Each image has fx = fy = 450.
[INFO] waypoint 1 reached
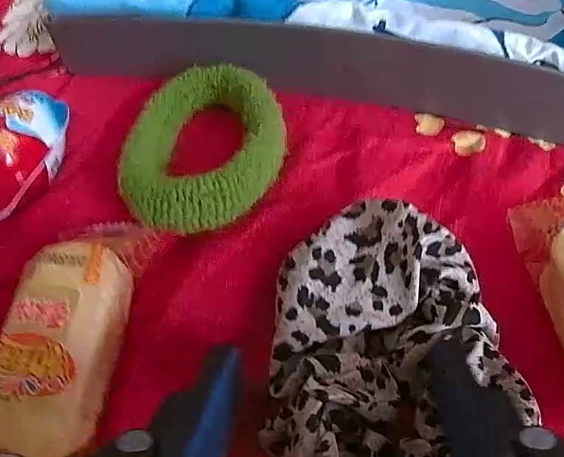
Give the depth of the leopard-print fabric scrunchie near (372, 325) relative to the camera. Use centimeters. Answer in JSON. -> {"answer_cm": 11.8}
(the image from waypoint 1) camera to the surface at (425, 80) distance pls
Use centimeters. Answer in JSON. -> {"answer_cm": 17.3}
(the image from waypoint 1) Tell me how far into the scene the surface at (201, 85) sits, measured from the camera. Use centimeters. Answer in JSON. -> {"answer_cm": 19.2}
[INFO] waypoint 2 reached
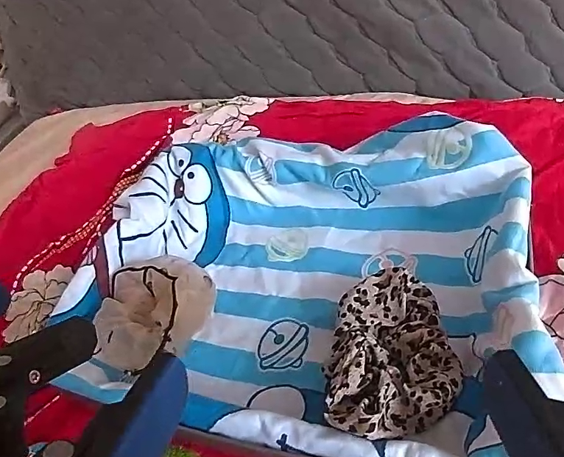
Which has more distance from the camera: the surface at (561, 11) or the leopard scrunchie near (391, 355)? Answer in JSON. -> {"answer": "surface at (561, 11)"}
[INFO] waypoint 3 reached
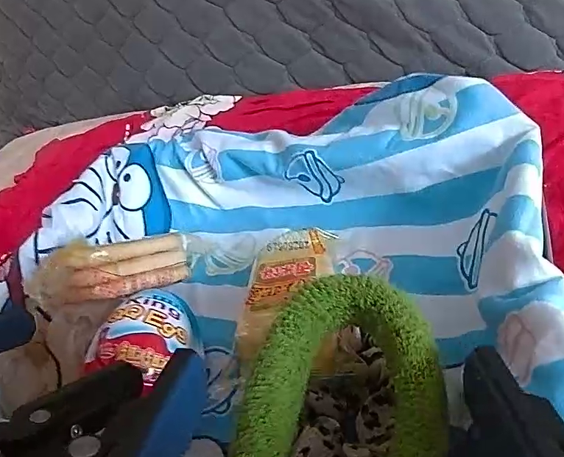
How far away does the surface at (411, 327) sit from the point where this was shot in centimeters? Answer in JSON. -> {"answer_cm": 12.5}
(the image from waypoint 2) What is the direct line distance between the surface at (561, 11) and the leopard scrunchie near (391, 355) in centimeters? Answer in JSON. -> {"answer_cm": 44.5}
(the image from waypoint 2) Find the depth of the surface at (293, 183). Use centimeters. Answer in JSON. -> {"answer_cm": 36.9}
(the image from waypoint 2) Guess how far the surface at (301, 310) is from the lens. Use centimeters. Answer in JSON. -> {"answer_cm": 29.4}
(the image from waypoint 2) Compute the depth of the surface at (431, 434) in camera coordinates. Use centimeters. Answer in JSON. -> {"answer_cm": 20.0}
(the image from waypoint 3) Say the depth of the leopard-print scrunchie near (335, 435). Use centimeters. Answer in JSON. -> {"answer_cm": 13.1}
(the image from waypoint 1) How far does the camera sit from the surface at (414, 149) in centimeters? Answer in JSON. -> {"answer_cm": 17.2}
